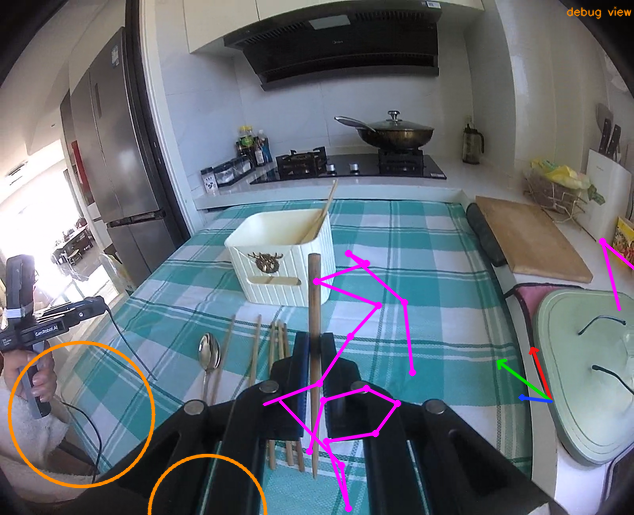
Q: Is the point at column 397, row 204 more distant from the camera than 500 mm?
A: Yep.
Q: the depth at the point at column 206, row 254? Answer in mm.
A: About 634 mm from the camera.
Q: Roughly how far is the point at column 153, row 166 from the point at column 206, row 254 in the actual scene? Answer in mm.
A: ~574 mm
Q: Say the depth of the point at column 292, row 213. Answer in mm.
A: Close to 450 mm.
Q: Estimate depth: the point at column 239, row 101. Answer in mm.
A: 1110 mm or so.
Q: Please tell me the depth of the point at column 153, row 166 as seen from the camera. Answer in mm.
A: It's about 792 mm away.
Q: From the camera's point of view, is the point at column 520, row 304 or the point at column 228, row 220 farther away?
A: The point at column 228, row 220 is deeper.
